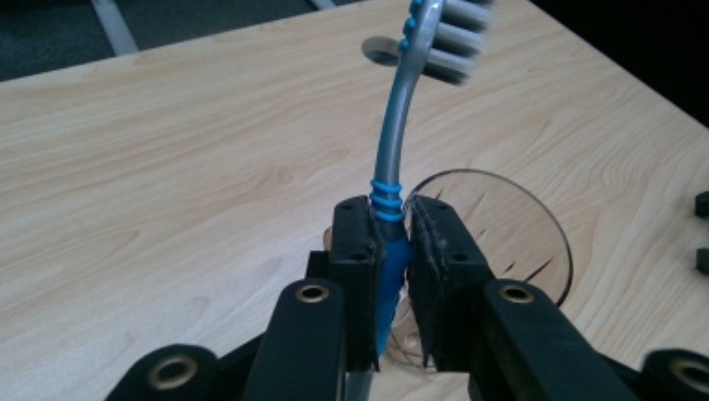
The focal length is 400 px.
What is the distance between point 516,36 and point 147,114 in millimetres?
402

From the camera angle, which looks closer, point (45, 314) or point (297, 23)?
point (45, 314)

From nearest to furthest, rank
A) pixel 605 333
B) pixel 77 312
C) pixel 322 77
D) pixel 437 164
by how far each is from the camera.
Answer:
pixel 77 312 < pixel 605 333 < pixel 437 164 < pixel 322 77

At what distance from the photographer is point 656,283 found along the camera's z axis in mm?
299

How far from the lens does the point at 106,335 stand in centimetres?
21.6

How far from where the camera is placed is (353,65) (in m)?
0.386

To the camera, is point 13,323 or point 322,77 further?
point 322,77

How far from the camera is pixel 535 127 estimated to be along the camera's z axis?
37.9 centimetres

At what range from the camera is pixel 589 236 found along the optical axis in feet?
1.028

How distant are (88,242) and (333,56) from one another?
0.262m

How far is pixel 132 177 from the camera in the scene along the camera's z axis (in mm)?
276

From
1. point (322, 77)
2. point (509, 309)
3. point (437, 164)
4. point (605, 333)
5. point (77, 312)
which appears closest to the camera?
point (509, 309)

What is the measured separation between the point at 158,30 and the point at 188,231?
134.1cm

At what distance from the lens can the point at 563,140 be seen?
0.375 meters

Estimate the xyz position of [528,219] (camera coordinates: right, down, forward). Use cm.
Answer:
(8.3, 0.9, 19.3)

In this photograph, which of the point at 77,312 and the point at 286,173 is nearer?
the point at 77,312

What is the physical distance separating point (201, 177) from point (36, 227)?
10.3cm

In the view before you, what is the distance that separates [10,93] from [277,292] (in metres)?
0.258

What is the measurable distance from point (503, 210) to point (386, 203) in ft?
0.405

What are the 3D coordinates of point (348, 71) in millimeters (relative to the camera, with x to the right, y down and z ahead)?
(-6, -121, 380)

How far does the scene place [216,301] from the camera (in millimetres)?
237

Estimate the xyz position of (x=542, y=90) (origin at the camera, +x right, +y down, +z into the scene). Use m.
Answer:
(0.194, -0.113, 0.416)

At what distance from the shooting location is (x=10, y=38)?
120.2cm
